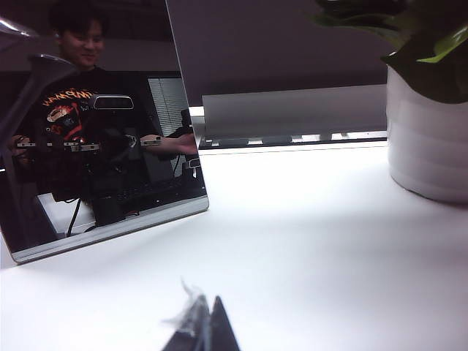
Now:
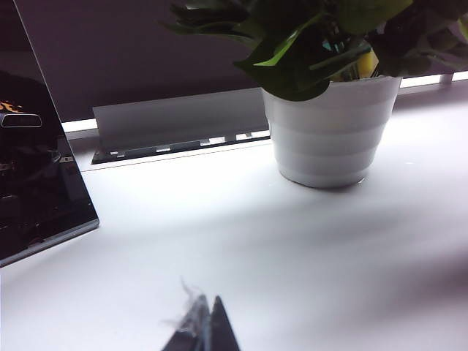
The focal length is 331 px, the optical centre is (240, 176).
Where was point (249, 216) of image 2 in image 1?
[358, 220]
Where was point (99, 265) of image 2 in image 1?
[210, 246]
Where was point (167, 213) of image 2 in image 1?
[271, 205]
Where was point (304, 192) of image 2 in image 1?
[419, 203]
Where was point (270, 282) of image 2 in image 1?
[387, 294]
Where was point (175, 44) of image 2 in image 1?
[287, 38]
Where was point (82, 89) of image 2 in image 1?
[194, 77]
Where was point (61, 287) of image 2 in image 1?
[177, 261]
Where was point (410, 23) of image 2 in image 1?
out of view
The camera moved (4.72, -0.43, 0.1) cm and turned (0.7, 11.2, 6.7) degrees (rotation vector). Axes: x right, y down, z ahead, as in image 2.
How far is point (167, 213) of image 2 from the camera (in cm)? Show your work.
In image 1: (271, 205)
Lens distortion: small
With the camera's turn undone = (271, 205) rotated by (-0.7, -11.2, -6.7) degrees = (210, 209)
Disparity in x = 210 − 167 = 43 px
Pixels from centre = 210 − 240 = -30 px
Depth = (focal length × move right − pixels from centre × move ahead) ÷ disparity = (331 × 4.72 − (-30) × 0.1) ÷ 43 = (1562.32 − (-3)) ÷ 43 = 1565.32 ÷ 43 = 36.4 cm
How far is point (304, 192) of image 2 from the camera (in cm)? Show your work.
In image 1: (419, 203)
Lens distortion: small
With the camera's turn undone = (419, 203) rotated by (-0.7, -11.2, -6.7) degrees = (345, 189)
Disparity in x = 345 − 304 = 41 px
Pixels from centre = 345 − 240 = 105 px
Depth = (focal length × move right − pixels from centre × move ahead) ÷ disparity = (331 × 4.72 − 105 × 0.1) ÷ 41 = (1562.32 − 10.5) ÷ 41 = 1551.82 ÷ 41 = 37.8 cm
